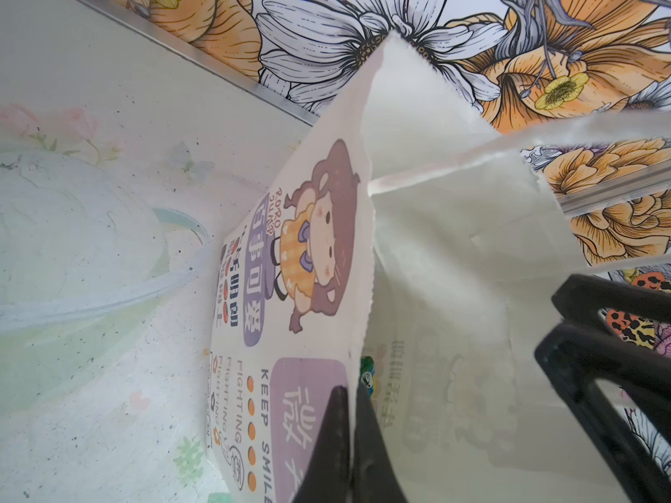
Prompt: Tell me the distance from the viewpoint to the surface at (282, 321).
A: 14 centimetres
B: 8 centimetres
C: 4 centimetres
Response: A

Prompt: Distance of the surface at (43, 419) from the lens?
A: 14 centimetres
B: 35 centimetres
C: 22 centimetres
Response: C

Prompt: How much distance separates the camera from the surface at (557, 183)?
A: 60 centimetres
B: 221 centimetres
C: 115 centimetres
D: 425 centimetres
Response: A

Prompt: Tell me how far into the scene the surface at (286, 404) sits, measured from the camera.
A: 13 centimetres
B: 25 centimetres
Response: A

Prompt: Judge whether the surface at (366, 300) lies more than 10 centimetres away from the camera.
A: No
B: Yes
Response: A

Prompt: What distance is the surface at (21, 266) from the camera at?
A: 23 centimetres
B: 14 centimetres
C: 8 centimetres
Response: A

